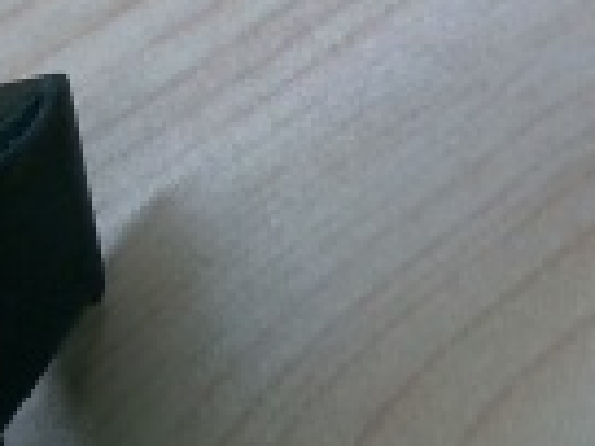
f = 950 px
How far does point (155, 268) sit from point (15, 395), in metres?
0.025

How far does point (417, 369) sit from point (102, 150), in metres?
0.041

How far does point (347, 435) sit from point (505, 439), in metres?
0.015

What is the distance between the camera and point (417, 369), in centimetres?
9.3

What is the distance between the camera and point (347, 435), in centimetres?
9.3

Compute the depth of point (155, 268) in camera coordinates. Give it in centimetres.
10.1

